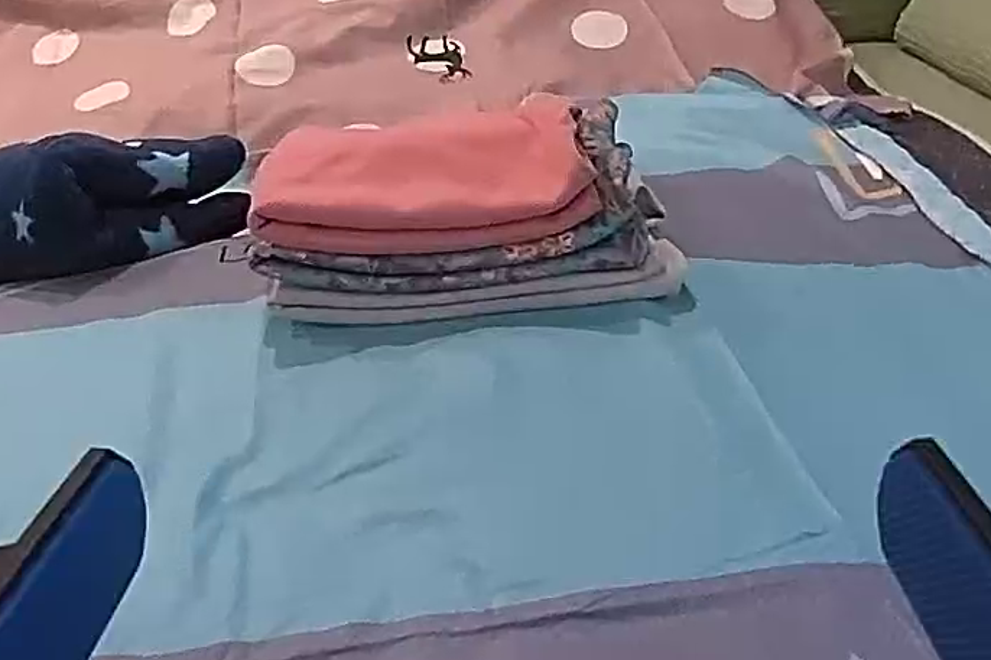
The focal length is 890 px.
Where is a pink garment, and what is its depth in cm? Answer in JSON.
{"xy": [477, 169], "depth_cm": 49.0}
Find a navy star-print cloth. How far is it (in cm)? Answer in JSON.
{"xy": [68, 202], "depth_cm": 53.3}
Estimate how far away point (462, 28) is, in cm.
106.7
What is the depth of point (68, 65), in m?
1.030
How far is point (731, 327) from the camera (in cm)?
46.7
